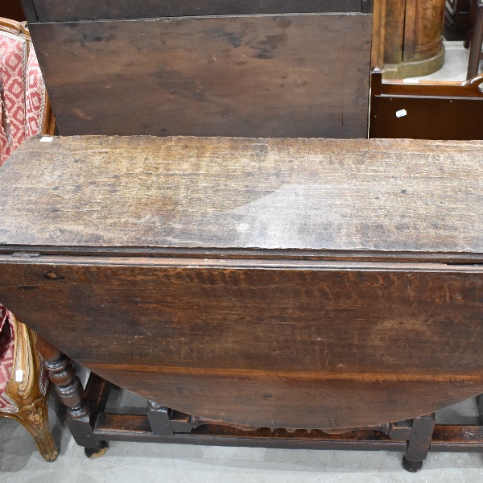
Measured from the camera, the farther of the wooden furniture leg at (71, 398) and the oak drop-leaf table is the wooden furniture leg.
